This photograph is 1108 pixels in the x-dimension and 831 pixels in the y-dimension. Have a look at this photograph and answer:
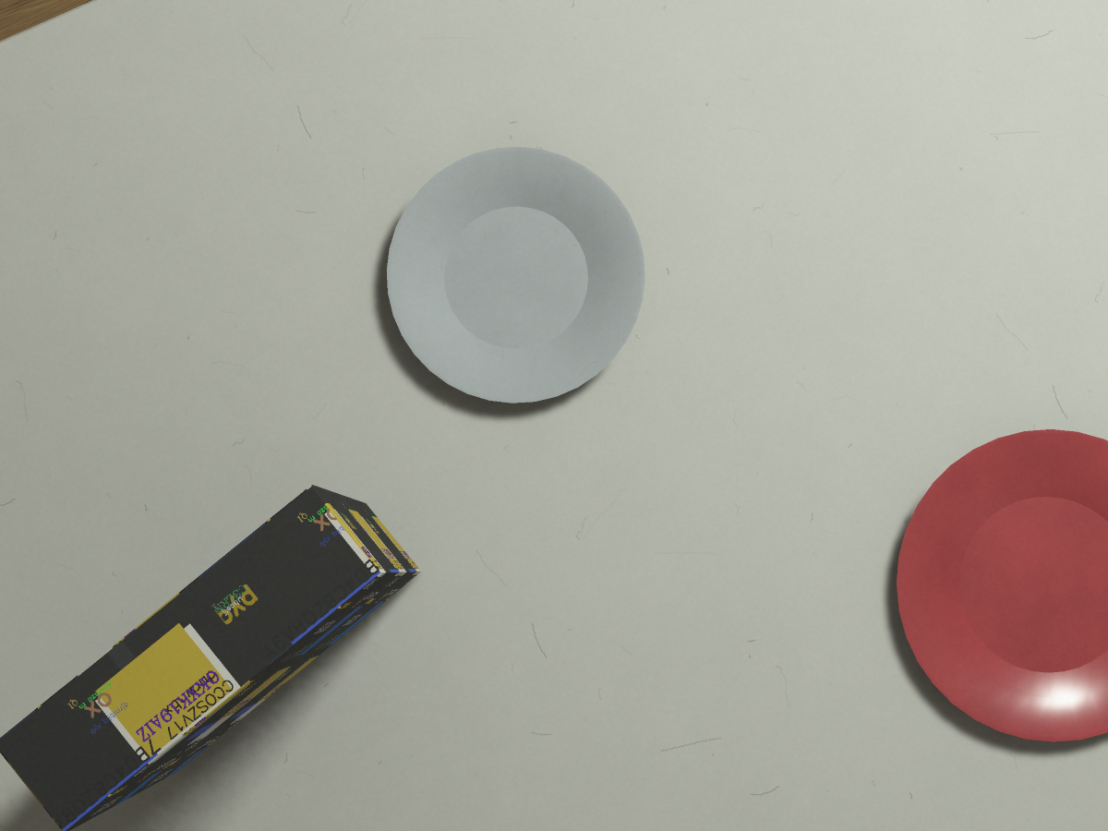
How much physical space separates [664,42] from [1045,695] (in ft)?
1.561

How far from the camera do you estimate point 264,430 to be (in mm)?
1275

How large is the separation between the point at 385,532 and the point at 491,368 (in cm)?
12.4

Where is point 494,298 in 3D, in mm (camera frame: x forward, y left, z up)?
(1277, 38, 74)

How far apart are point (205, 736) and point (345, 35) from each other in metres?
0.457

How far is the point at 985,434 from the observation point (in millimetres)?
1275

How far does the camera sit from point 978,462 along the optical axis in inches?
49.57

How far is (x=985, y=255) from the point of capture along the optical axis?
1284 mm

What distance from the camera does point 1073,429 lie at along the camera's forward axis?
4.185 ft

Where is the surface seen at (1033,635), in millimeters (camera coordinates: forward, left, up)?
(1262, -299, -137)

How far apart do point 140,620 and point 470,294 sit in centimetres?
29.1

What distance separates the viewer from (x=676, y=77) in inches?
50.87

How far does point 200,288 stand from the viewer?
1.281 m

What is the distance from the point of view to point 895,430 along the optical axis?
1275 millimetres
